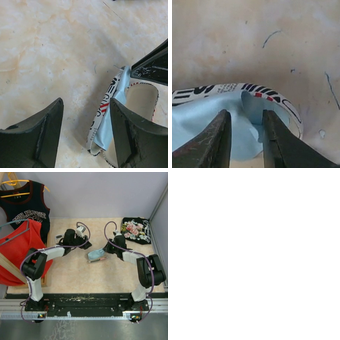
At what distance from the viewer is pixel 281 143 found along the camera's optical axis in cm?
9.8

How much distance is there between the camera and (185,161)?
0.083 meters

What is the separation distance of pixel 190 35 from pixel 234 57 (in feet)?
0.151

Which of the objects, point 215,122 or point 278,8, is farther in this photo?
point 278,8

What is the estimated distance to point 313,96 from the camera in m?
0.187

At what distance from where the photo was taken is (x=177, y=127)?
172 millimetres

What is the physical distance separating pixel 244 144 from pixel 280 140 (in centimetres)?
8.1

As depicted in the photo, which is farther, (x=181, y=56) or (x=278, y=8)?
(x=181, y=56)

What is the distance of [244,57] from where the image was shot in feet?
0.689

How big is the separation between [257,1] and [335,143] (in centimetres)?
10.9

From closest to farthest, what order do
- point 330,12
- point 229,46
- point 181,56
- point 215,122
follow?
1. point 215,122
2. point 330,12
3. point 229,46
4. point 181,56

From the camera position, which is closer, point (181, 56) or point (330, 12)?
point (330, 12)

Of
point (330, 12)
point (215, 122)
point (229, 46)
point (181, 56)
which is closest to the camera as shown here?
point (215, 122)

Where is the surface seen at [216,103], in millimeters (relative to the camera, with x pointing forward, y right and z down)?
(153, -21, 10)

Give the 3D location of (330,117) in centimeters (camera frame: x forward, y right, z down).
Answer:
(18.3, 4.7, 2.1)

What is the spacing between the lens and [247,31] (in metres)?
0.207

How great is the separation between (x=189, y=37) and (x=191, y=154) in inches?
6.34

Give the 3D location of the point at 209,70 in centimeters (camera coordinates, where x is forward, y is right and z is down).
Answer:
(22.5, -3.6, -1.1)

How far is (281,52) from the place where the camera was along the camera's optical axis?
0.643 ft

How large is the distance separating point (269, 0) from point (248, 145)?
0.323 feet

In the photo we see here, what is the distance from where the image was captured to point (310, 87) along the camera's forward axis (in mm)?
188

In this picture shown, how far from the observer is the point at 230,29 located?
21.4 cm

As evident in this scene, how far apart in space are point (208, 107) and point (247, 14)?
83 millimetres
